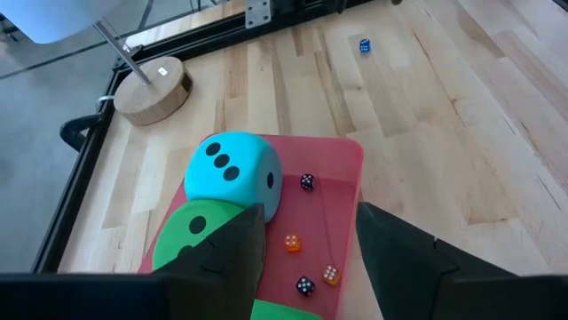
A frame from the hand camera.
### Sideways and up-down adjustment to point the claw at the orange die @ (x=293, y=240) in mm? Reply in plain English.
The offset is 3 millimeters to the left and 123 millimeters down.

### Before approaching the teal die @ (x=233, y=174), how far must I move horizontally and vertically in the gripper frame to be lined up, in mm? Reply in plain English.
To line the gripper up with the teal die @ (x=233, y=174) in its own frame, it should move 61 millimeters to the left and 49 millimeters down.

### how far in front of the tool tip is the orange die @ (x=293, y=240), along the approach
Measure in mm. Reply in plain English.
About 157 millimeters, forward only.

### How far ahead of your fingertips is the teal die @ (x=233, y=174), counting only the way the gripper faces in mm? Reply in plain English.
Roughly 157 millimeters ahead of the tips.

